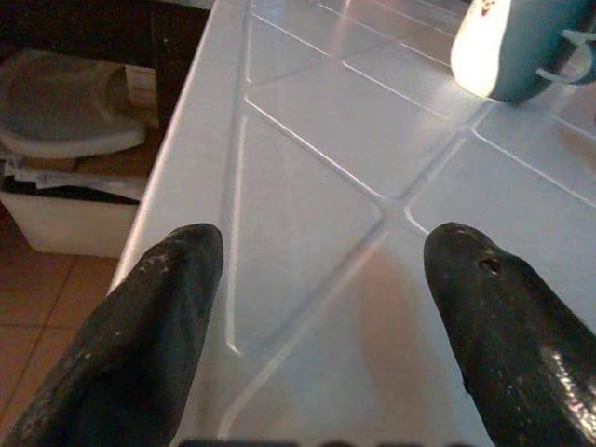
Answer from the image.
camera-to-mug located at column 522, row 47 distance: 25 centimetres
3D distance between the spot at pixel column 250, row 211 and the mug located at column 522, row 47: 23 centimetres
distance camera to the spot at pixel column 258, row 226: 14 centimetres
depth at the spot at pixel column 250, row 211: 14 centimetres
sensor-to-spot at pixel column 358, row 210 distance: 15 centimetres
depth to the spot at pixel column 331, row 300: 12 centimetres
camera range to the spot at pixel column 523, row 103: 30 centimetres
